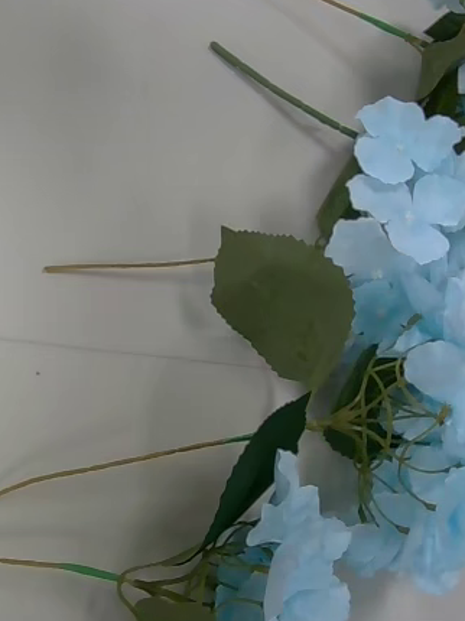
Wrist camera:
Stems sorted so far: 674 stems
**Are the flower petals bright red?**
No, the petals are pale blue.

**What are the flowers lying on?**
They are lying on a plain, light greyish surface.

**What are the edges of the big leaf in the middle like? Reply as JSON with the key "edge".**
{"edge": "serrated"}

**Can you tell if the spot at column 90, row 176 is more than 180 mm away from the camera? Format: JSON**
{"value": true}

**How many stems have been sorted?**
So far, 674 stems have been sorted.

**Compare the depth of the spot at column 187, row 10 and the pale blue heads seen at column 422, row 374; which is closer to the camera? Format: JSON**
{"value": "pale blue heads seen at column 422, row 374"}

